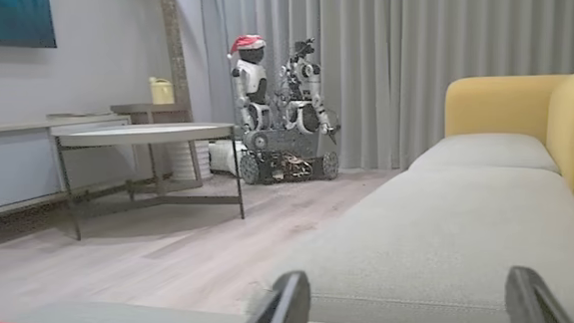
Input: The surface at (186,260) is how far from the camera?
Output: ~197.4cm
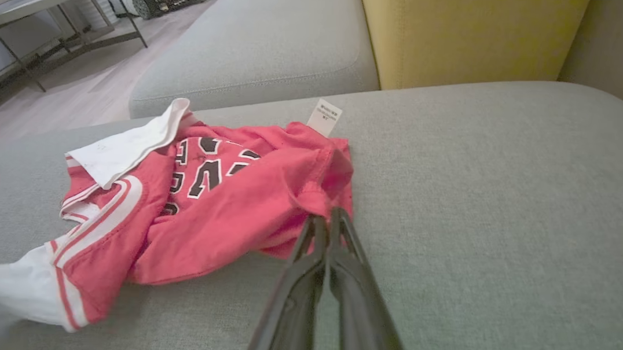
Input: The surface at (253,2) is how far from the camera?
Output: ~93.3cm
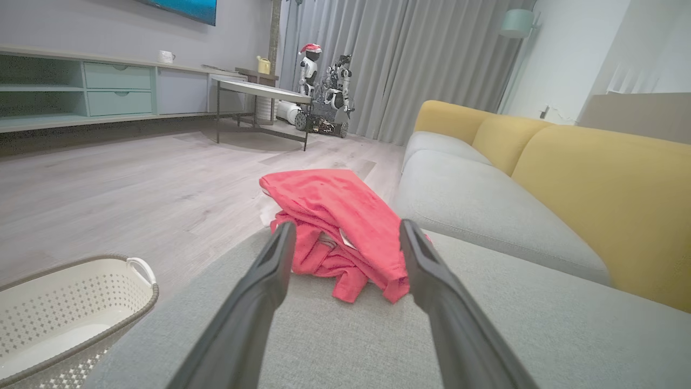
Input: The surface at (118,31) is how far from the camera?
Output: ~165.1cm
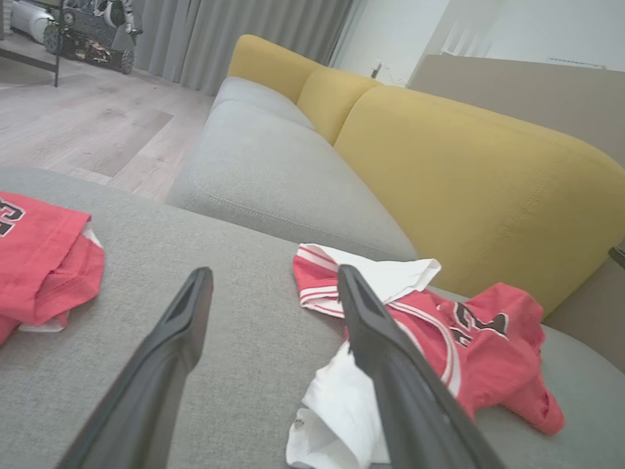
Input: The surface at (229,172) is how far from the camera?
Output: ~63.2cm
